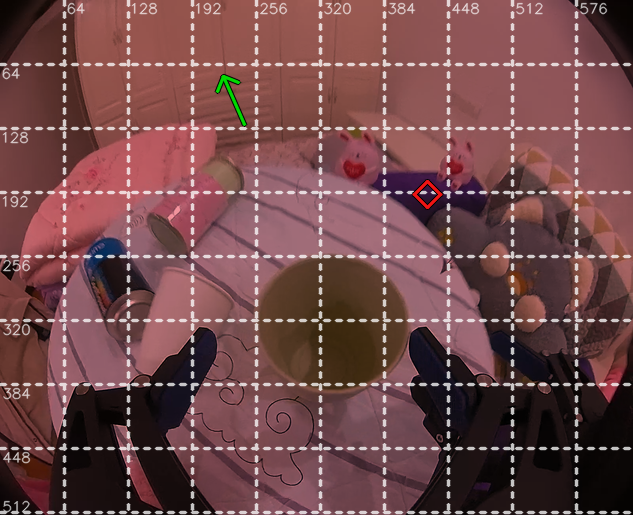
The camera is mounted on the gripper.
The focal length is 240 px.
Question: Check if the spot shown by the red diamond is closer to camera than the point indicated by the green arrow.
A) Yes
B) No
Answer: A

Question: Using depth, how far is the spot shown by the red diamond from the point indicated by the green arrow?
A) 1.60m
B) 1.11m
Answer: A

